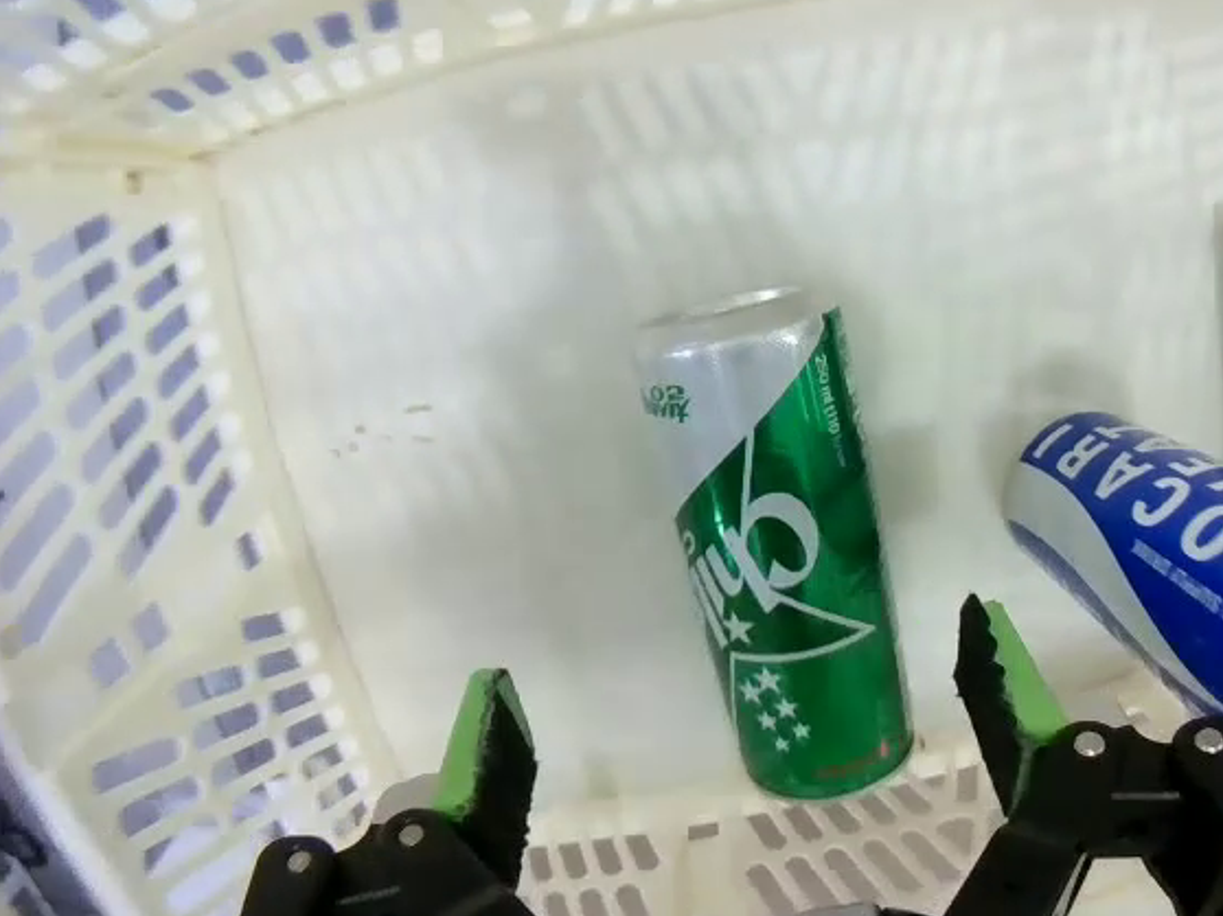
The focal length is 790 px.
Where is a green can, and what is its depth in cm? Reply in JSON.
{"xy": [776, 548], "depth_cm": 18.0}
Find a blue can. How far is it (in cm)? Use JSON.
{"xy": [1193, 579], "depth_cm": 13.5}
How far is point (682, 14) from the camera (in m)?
0.19
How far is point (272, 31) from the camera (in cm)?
12.9
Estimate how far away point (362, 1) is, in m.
0.13
